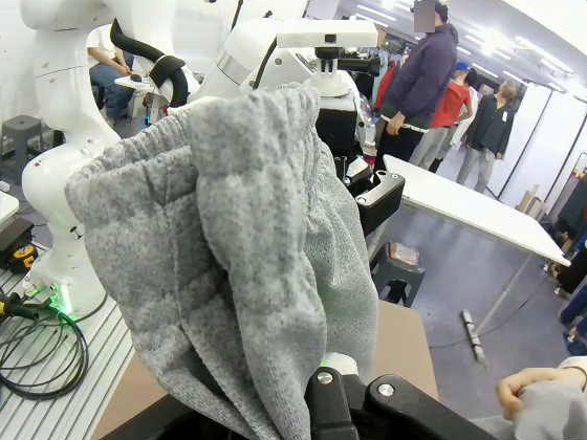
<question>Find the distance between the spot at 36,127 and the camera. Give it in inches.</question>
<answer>Somewhere near 85.9 inches.</answer>
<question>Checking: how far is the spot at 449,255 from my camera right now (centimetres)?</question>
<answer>Roughly 328.4 centimetres.</answer>
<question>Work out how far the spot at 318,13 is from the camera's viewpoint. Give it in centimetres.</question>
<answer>I'd estimate 636.1 centimetres.</answer>
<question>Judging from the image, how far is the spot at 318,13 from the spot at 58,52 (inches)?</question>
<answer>Roughly 271.6 inches in a straight line.</answer>
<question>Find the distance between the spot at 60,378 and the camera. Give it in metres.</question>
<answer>0.604 metres from the camera.</answer>
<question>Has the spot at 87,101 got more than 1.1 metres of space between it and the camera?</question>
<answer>No.</answer>
